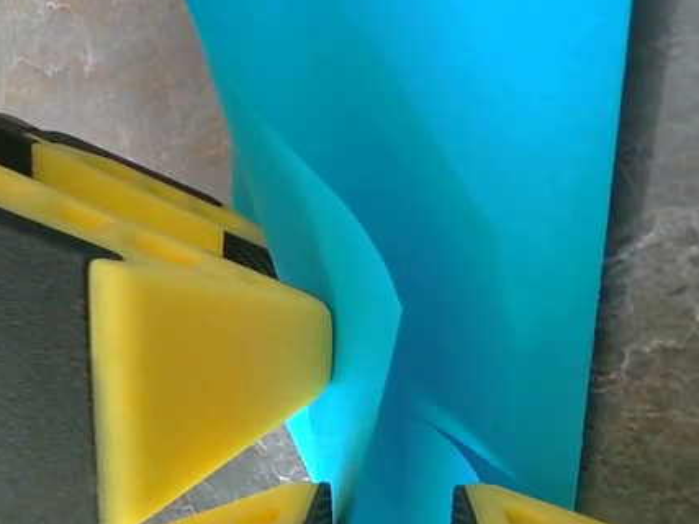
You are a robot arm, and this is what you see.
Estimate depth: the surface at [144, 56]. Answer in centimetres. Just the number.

17.2

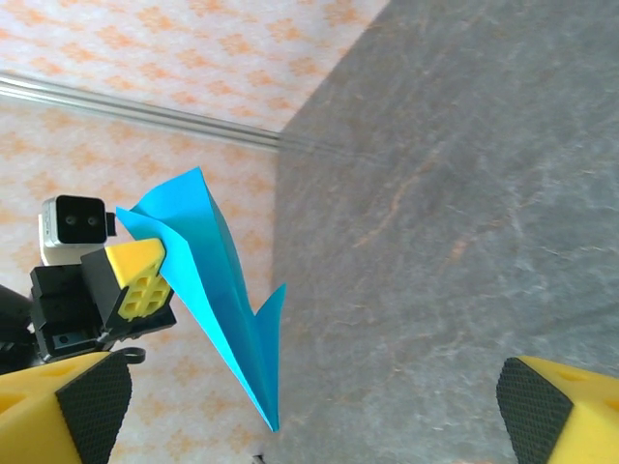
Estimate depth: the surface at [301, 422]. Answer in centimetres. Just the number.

60.4

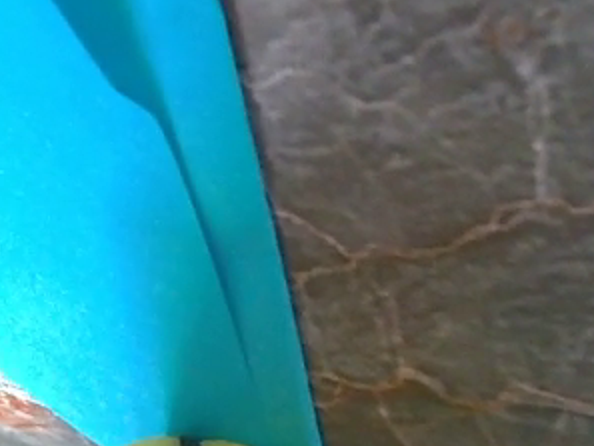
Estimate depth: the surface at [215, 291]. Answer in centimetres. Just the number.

7.9

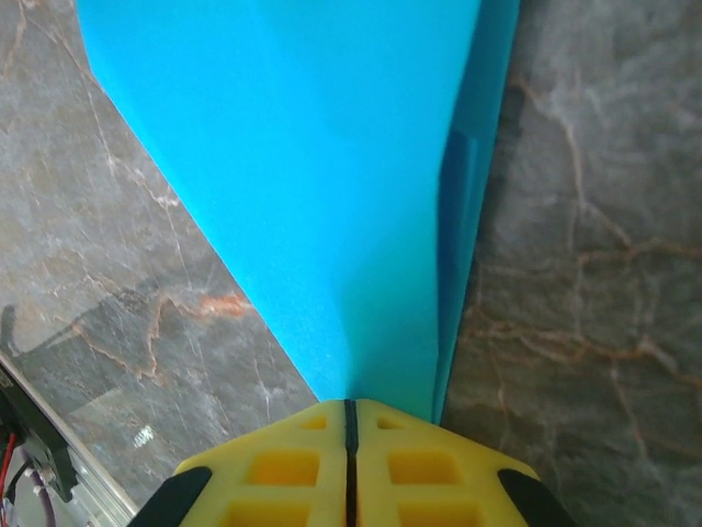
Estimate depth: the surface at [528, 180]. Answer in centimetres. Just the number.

5.6

